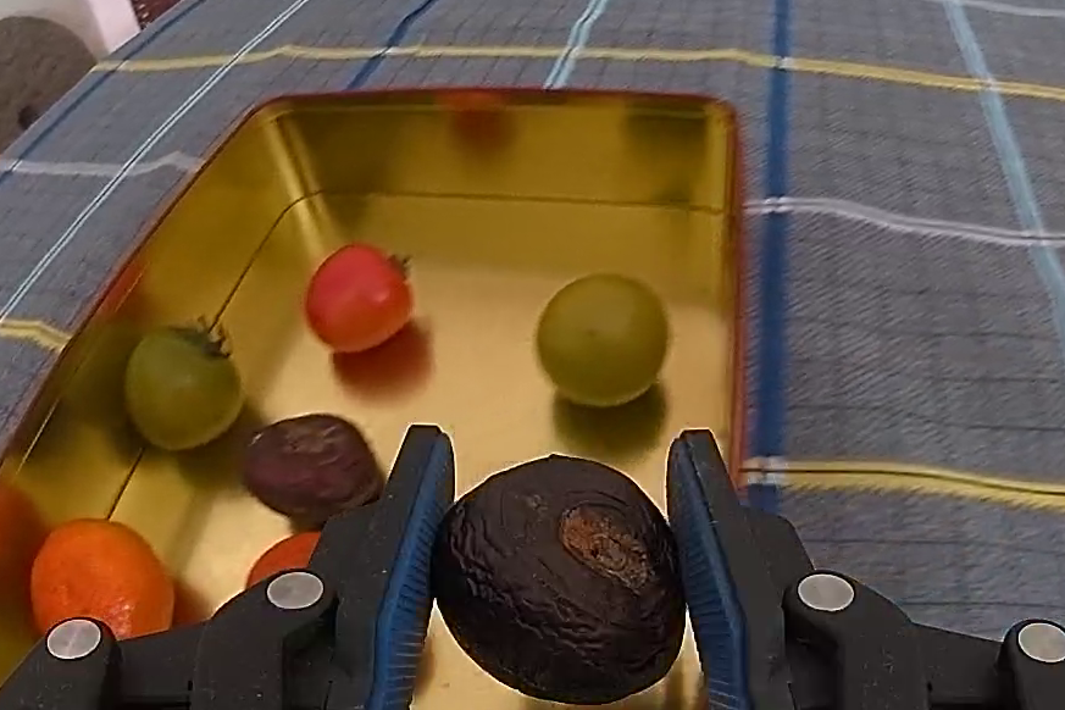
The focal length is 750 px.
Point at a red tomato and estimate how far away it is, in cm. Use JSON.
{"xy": [359, 293], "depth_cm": 21.8}
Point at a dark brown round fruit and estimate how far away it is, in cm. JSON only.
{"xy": [555, 580], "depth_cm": 9.1}
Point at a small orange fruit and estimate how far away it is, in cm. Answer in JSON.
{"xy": [95, 569], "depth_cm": 14.5}
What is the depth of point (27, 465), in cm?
15.7
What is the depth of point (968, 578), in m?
0.155
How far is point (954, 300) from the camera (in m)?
0.222
